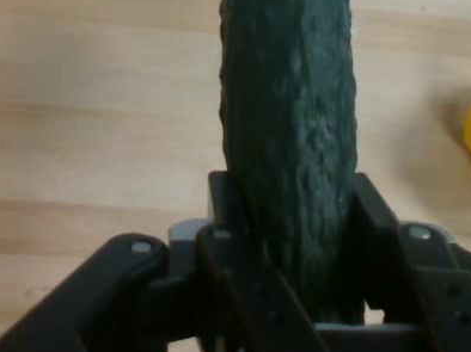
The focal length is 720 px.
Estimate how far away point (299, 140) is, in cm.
14.8
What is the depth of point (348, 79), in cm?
15.8
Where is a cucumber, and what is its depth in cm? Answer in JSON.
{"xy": [288, 57], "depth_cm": 15.1}
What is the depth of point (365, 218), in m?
0.15
